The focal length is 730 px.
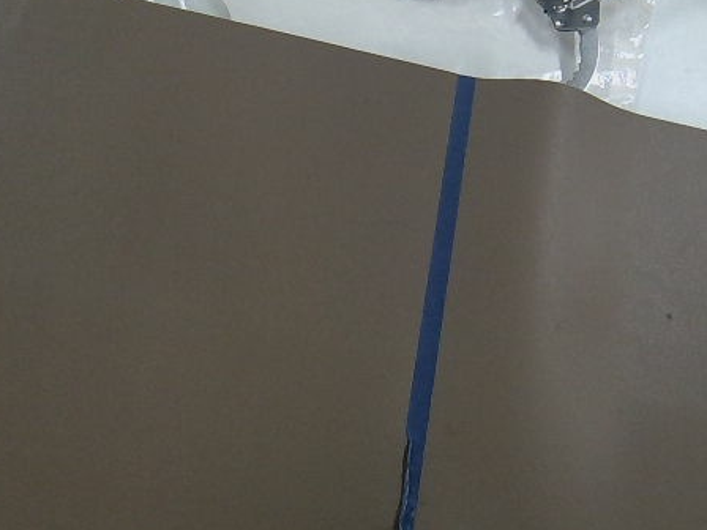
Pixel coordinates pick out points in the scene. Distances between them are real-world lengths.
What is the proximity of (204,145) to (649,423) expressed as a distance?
25.6 centimetres

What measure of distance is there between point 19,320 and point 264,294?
0.106m

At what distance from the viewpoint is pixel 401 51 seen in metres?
0.518

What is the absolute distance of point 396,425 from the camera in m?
0.332

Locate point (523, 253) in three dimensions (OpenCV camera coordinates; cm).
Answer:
(8.6, -0.6, 36.7)

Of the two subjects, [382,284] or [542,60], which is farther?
[542,60]

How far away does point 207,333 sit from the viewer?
340mm

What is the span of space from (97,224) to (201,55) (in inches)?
4.15

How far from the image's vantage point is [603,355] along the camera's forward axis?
352mm

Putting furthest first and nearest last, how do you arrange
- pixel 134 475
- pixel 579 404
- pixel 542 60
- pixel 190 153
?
pixel 542 60 → pixel 190 153 → pixel 579 404 → pixel 134 475

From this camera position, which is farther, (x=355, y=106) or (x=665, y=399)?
(x=355, y=106)

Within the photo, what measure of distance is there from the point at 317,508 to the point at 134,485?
0.077 meters

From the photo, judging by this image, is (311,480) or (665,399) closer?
(311,480)

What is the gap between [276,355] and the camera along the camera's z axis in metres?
0.338

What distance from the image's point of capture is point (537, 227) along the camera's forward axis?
373 millimetres

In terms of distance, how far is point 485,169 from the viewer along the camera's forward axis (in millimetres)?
382

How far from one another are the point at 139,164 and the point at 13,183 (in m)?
0.057

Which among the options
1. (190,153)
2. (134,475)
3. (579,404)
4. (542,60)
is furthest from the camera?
(542,60)

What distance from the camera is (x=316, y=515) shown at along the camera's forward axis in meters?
0.315

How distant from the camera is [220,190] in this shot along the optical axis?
365 millimetres

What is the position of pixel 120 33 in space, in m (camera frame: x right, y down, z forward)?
(-0.119, -0.119, 0.391)

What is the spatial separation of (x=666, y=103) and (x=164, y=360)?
0.409 m

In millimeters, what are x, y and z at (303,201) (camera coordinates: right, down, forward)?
(-24, -32, 367)
